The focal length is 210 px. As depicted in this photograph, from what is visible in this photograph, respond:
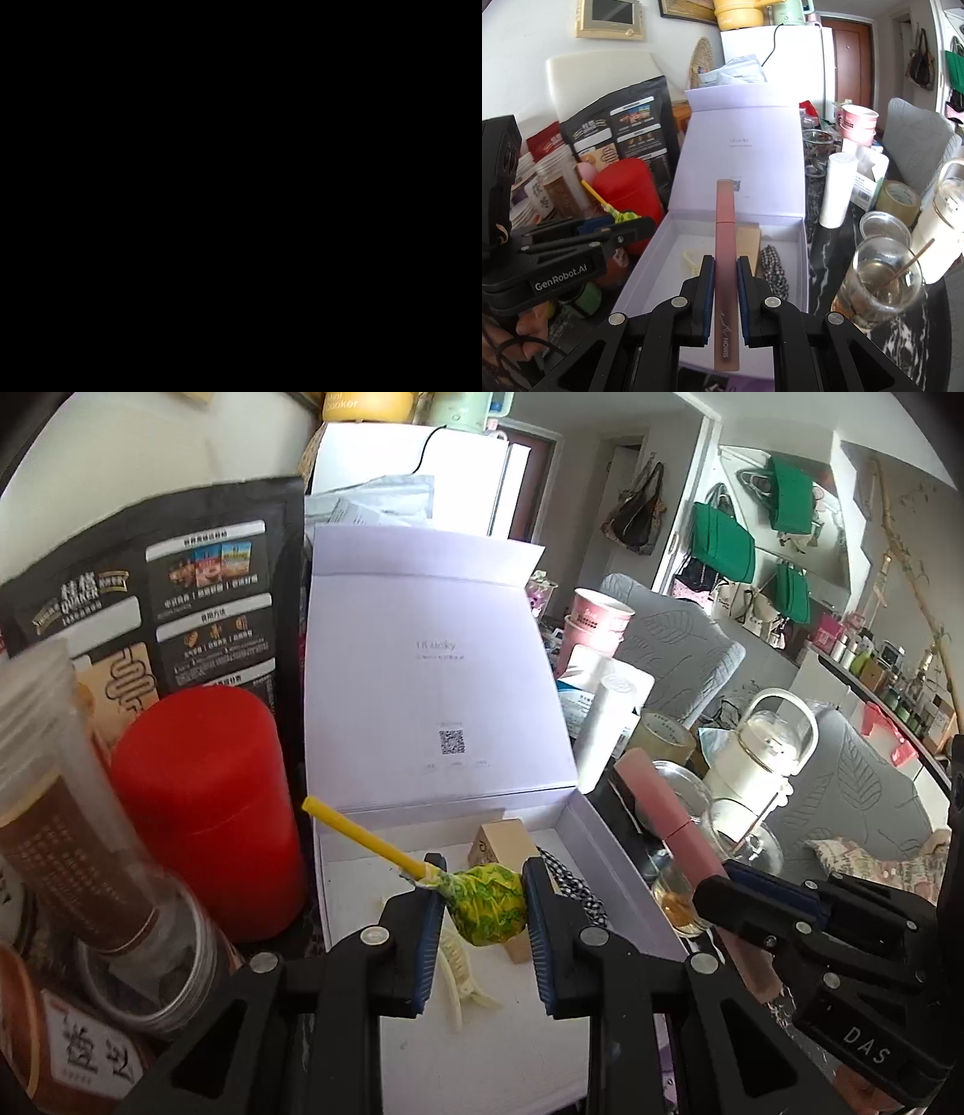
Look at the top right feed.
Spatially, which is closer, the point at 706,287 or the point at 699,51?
the point at 706,287

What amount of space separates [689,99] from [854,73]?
144.43 inches

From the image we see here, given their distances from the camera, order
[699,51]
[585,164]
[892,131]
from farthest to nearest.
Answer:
1. [892,131]
2. [699,51]
3. [585,164]

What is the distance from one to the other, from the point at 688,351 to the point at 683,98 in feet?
2.320

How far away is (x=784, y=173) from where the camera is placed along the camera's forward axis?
316 mm

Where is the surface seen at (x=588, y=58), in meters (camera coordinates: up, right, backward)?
(0.338, -0.325, -0.337)

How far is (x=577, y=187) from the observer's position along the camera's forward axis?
0.225 m

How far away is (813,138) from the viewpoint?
46.4cm

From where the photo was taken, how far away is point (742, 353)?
0.191 metres

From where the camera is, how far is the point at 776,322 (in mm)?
68

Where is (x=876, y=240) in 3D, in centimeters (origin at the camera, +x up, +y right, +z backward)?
(-4.5, 16.2, -16.9)

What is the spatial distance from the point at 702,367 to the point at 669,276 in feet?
0.548

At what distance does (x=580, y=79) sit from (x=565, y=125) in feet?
0.433

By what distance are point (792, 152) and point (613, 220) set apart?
0.926 feet

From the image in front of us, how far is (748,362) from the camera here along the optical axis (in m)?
0.181

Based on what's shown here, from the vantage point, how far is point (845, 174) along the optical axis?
10.71 inches

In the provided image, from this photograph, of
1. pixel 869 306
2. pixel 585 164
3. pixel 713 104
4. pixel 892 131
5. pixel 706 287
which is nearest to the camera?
pixel 706 287

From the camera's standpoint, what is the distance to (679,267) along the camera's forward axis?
31.1cm

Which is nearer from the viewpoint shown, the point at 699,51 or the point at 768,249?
the point at 768,249

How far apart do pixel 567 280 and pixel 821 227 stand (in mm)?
368

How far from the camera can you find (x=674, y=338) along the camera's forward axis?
0.207 feet

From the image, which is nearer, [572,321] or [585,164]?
[572,321]

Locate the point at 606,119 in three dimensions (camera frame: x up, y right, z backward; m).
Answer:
(0.146, -0.218, -0.323)
